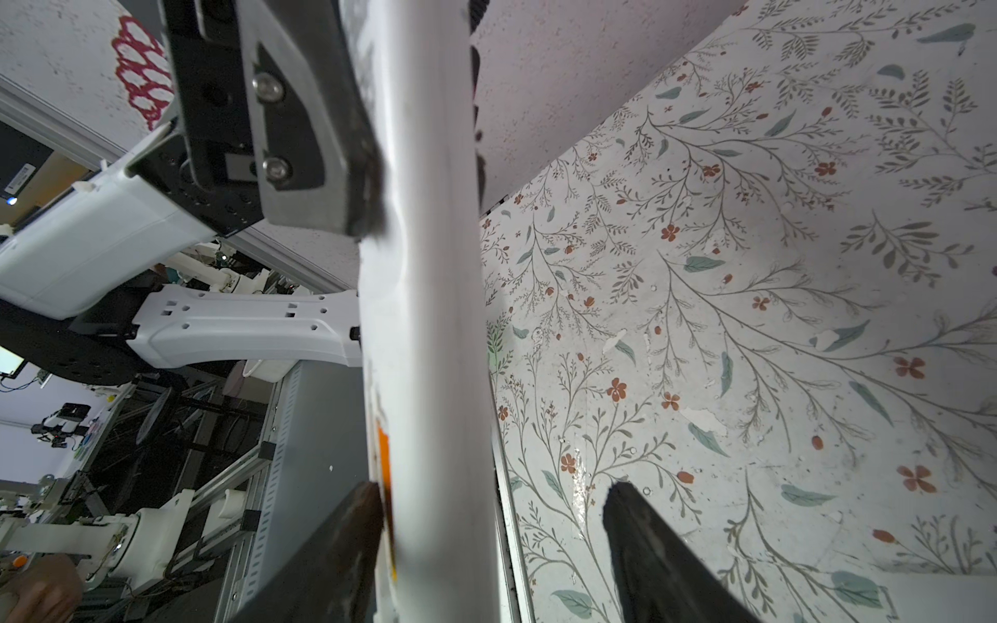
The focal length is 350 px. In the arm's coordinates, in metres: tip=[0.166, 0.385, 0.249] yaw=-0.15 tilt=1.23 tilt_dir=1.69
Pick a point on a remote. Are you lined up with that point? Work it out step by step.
Remote: at (427, 324)
Where the gripper would land if lowered straight down: (490, 501)
Gap right in the image ~ 0.021 m (measured in the arm's xy plane; from this camera angle, the point appears left of the landing spot)
Gap up in the image ~ 0.018 m
Image right, in the arm's axes = (cos(yaw), sin(yaw)) = (cos(-0.15), sin(-0.15)) = (0.989, -0.149)
Image up, in the arm's axes = (-sin(yaw), cos(yaw)) = (0.149, 0.989)
Move = gap right * image right + gap up * image up = 0.021 * (0.989, -0.149) + 0.018 * (0.149, 0.989) = (0.023, 0.015) m
Target = tip + move = (0.166, 0.385) + (0.023, 0.015) = (0.189, 0.400) m
Length of the move = sqrt(0.023**2 + 0.015**2) = 0.027 m
Lined up (within 0.02 m)? 0.027 >= 0.02, so no
